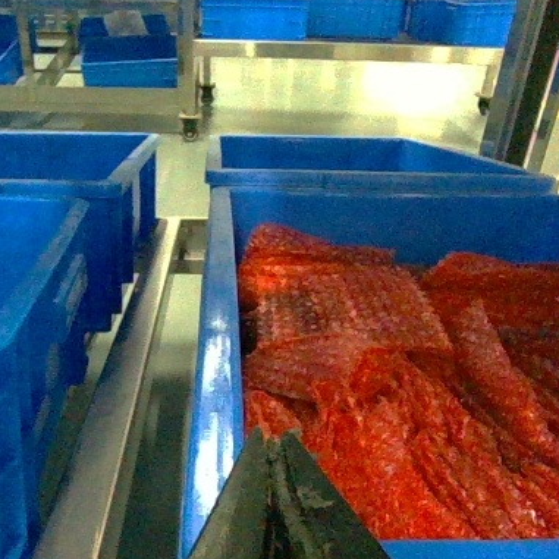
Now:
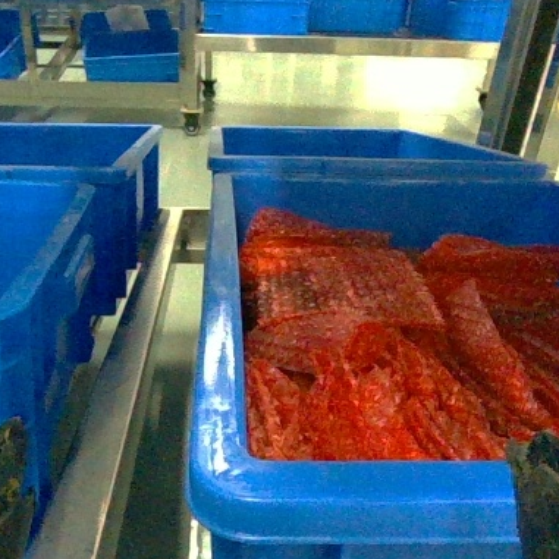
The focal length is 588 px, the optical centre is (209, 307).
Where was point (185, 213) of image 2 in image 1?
[183, 223]
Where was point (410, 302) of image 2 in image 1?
[415, 325]
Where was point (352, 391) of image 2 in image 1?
[358, 428]
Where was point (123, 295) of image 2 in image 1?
[119, 310]
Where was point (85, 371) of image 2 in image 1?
[80, 389]
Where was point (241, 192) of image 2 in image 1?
[239, 208]
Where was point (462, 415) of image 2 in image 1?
[473, 450]
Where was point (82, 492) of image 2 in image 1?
[73, 530]
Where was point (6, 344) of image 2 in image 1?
out of view
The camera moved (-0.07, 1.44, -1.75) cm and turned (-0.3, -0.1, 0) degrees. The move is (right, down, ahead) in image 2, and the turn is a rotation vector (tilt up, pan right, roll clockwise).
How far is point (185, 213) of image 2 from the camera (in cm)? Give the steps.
Match in image 1: (183, 223)
Lens distortion: small
Corrected for the turn = (183, 223) rotated by (0.3, 0.1, 0) degrees = (184, 220)
Shift in y = 220 - 213 = 7 px, too small to triangulate
Depth ~ 103.7 cm
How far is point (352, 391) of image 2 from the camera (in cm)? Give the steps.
Match in image 1: (358, 428)
Lens distortion: small
Corrected for the turn = (358, 428) rotated by (0.3, 0.1, 0) degrees = (359, 425)
Shift in y = 425 - 391 = 34 px
Pixels from centre = 425 - 307 = 118 px
Depth = (focal length * move down - pixels from centre * move ahead) / shift = (588 * 1.44 - 118 * (-1.75)) / 34 = (846.72 - (-206.5)) / 34 = 1053.22 / 34 = 31.0 cm
